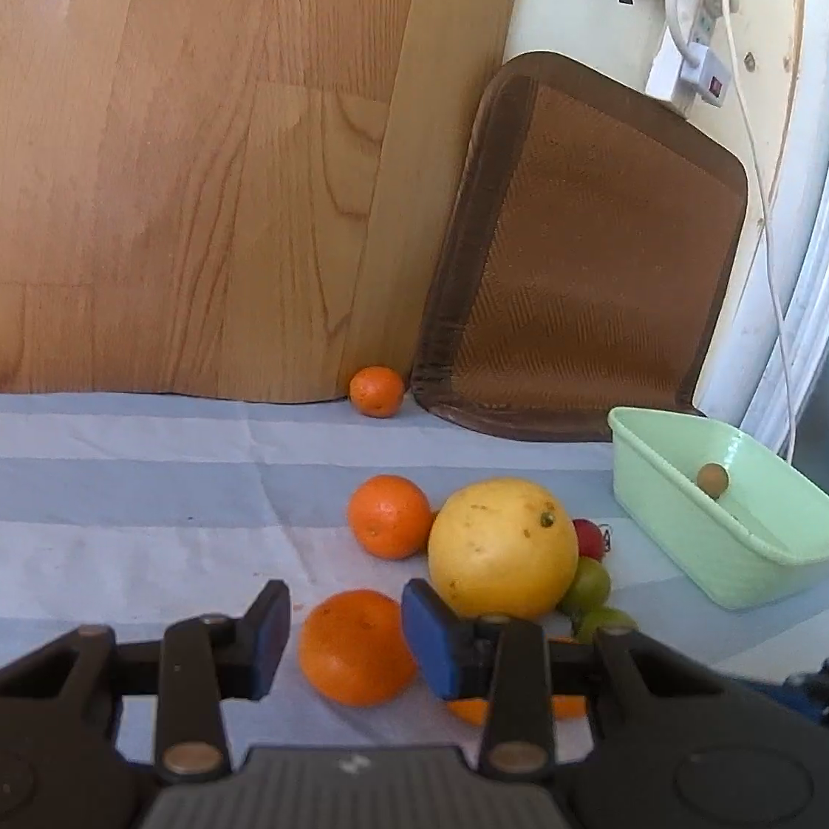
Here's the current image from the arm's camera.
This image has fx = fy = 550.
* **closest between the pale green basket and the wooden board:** The pale green basket.
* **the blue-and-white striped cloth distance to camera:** 9 inches.
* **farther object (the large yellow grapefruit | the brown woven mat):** The brown woven mat.
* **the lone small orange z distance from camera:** 15 inches.
